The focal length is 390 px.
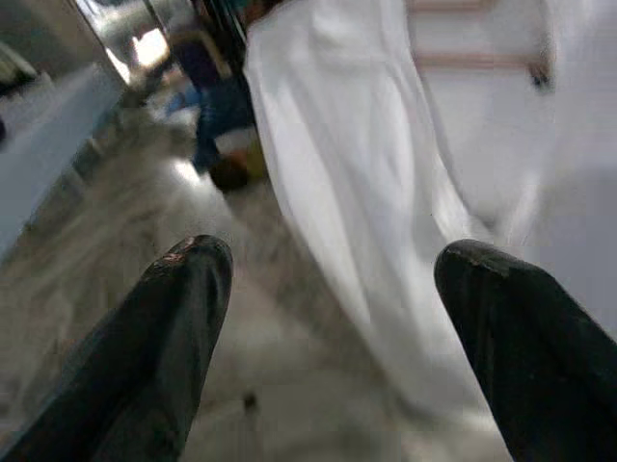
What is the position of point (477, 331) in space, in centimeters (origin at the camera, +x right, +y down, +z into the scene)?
(3.5, 2.1, 8.1)

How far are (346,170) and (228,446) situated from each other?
2.394 feet

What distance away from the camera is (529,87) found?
0.285 metres

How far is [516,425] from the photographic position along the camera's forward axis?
6.8 cm

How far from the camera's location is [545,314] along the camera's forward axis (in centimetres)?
6.4

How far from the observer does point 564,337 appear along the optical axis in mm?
60

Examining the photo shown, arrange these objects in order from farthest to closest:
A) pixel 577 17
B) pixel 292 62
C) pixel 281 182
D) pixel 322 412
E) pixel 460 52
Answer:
1. pixel 322 412
2. pixel 281 182
3. pixel 292 62
4. pixel 460 52
5. pixel 577 17

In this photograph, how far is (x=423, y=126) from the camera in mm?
329

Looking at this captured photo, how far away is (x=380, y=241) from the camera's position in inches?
16.70

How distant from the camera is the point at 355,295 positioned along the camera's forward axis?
51.6 centimetres

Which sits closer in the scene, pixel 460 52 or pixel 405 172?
pixel 460 52

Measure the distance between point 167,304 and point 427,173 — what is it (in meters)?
0.320

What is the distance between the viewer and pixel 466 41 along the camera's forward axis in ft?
0.926

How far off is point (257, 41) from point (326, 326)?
708 millimetres

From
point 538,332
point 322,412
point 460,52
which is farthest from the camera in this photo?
point 322,412

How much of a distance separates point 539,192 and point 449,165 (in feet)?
0.257

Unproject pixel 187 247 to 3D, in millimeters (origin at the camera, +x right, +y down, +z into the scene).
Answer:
(-28, 4, 89)

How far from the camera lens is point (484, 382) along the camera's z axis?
7.9cm

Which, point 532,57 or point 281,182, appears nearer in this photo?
point 532,57

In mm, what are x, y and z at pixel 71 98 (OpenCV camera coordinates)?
(-261, -146, 425)

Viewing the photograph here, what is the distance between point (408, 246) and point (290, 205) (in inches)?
5.92

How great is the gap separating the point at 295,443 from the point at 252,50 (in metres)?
0.780

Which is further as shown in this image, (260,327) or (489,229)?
(260,327)
